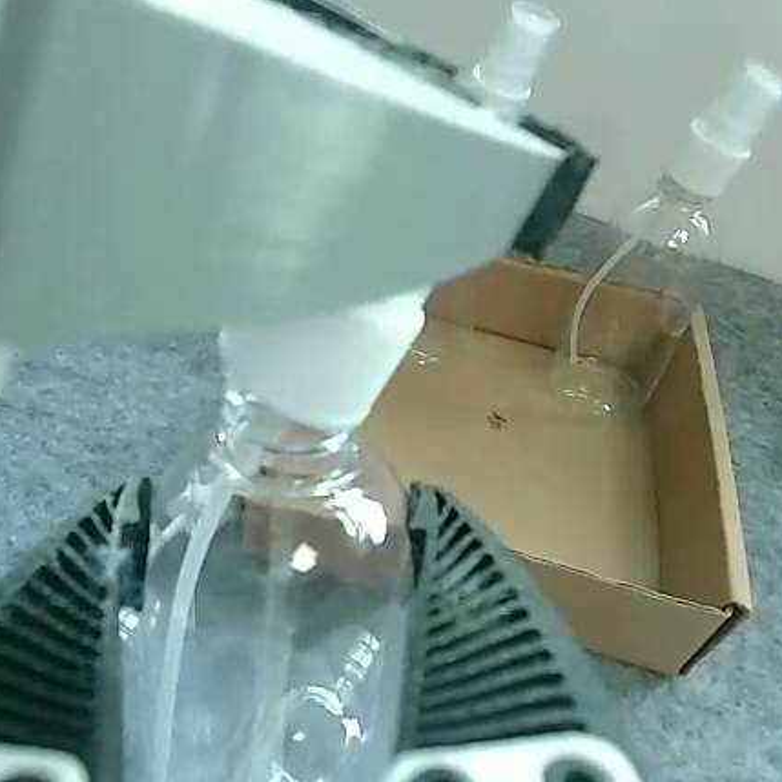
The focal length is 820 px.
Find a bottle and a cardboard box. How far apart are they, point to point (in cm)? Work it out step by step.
Bottle: at (622, 336), depth ≈ 34.6 cm
Cardboard box: at (615, 507), depth ≈ 30.8 cm
Gap across the image ≈ 6.7 cm
Depth gap = 34.6 - 30.8 = 3.8 cm
Distance = √(gap across the image² + depth gap²) = √(6.7² + 3.8²) = 7.7 cm
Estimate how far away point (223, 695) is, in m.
0.108
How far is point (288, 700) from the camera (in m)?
0.110
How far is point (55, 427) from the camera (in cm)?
30.9
